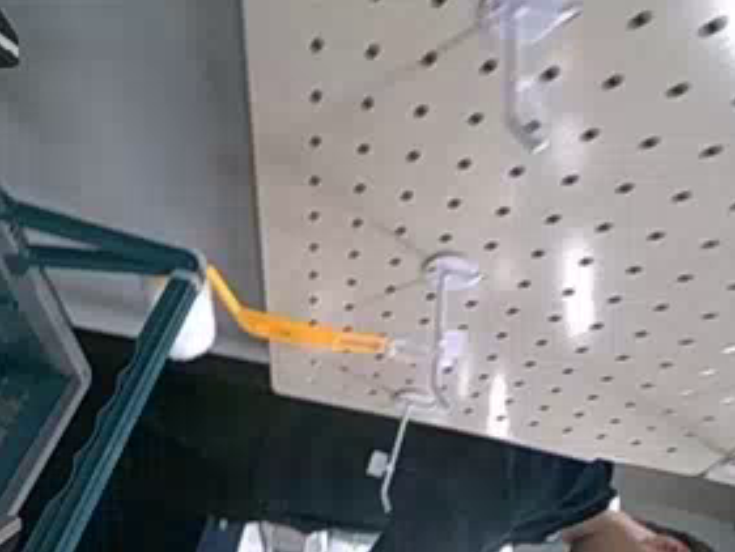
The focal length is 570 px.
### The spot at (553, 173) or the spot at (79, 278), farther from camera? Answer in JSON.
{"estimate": "spot at (79, 278)"}

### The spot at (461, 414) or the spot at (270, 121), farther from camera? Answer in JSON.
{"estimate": "spot at (461, 414)"}

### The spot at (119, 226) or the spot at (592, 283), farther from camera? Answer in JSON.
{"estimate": "spot at (119, 226)"}

